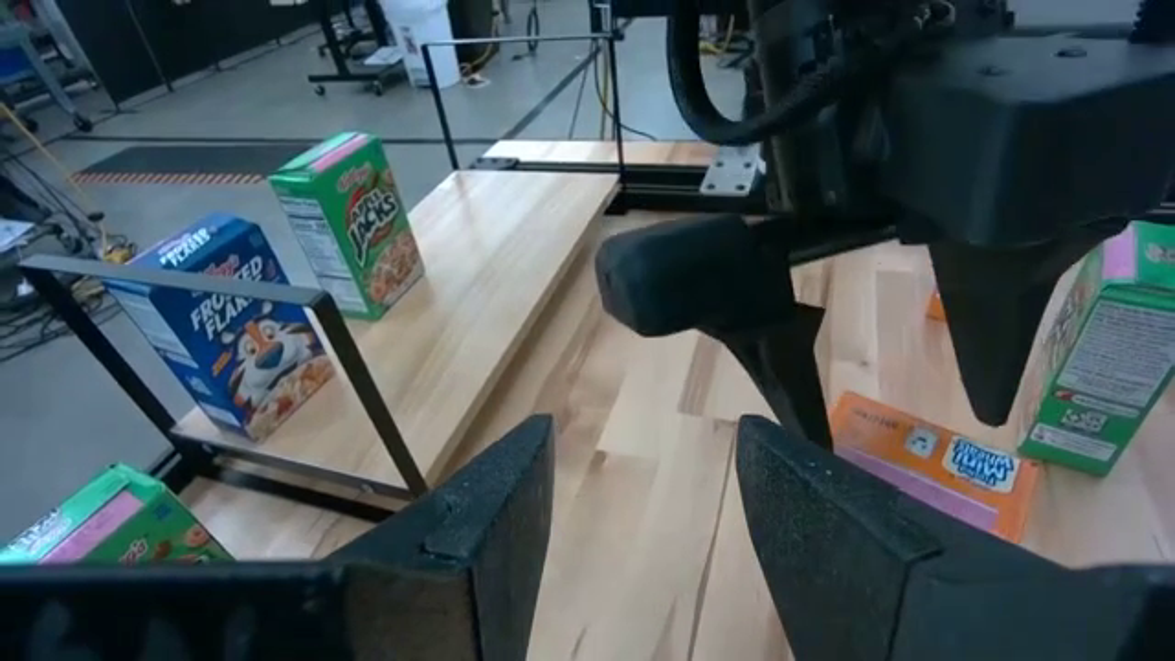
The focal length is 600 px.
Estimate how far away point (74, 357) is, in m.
2.105
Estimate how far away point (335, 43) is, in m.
4.004
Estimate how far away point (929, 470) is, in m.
0.211
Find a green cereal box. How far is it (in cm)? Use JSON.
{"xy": [333, 184], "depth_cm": 40.2}
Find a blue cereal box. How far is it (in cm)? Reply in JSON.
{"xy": [239, 346], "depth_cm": 34.7}
